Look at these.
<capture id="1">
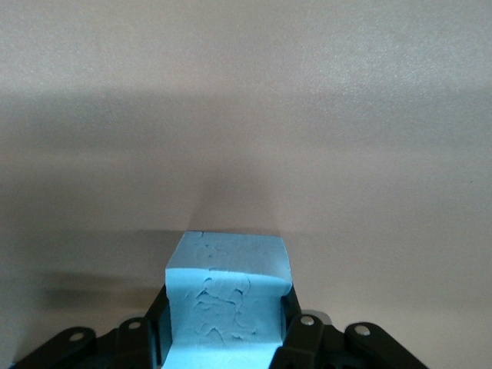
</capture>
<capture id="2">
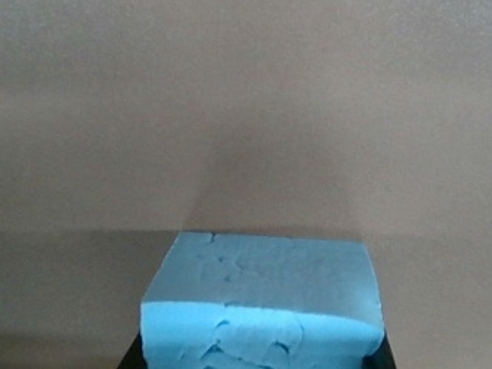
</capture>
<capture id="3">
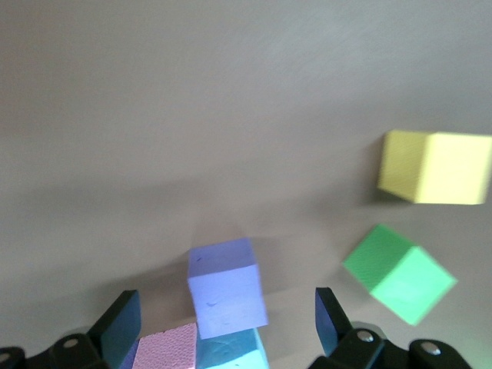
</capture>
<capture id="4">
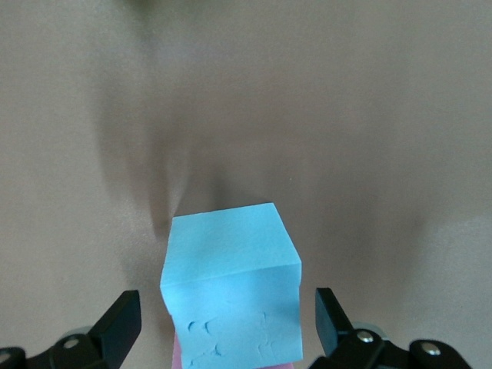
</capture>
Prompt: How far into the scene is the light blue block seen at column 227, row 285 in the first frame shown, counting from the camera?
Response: 13 cm

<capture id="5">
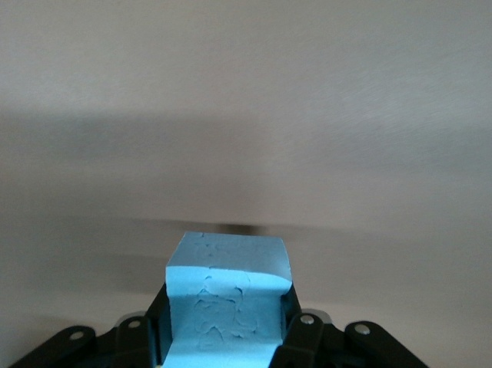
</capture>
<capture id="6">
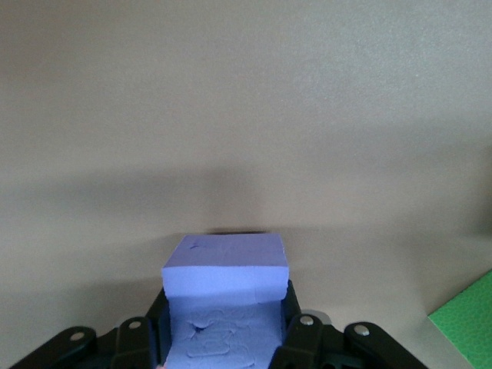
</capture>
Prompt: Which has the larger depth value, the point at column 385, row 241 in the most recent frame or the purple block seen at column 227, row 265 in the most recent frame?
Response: the point at column 385, row 241 in the most recent frame

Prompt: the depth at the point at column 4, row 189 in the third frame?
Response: 26 cm

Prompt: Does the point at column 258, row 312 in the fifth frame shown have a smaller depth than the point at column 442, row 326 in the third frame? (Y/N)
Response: Y

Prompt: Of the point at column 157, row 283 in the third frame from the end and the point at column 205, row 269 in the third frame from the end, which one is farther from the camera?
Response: the point at column 157, row 283 in the third frame from the end

